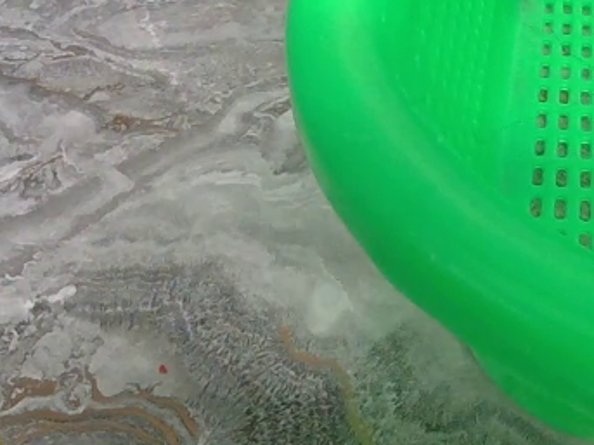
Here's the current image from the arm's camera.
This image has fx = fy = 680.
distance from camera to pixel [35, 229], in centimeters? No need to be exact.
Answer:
It's 20cm away.
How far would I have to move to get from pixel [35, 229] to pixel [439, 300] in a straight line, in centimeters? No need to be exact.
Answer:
I'd say 16cm.
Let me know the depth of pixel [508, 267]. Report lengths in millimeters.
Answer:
Somewhere near 70mm.
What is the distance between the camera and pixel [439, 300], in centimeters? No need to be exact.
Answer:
It's 7cm away.
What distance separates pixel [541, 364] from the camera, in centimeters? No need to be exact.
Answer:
About 7cm from the camera.
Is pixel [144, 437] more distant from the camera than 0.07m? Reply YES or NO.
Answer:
YES
